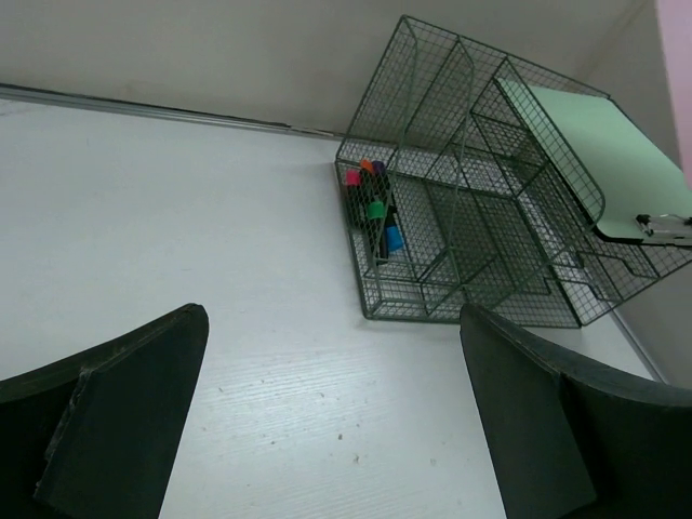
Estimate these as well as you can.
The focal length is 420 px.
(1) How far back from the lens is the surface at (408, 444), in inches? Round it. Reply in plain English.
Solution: The surface at (408, 444) has a depth from the camera of 18 in.
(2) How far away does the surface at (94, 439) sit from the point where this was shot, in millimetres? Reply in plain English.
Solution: The camera sees the surface at (94, 439) at a depth of 84 mm.
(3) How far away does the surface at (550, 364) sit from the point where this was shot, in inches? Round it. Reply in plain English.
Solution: The surface at (550, 364) lies at roughly 3 in from the camera.
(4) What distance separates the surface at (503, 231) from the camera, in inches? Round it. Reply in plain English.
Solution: Along the camera's viewing axis, the surface at (503, 231) is 30 in out.
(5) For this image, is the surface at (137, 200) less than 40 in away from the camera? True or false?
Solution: True
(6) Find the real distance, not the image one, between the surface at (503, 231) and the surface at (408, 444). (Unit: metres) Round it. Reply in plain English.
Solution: The Euclidean distance from the surface at (503, 231) to the surface at (408, 444) measures 0.45 m.
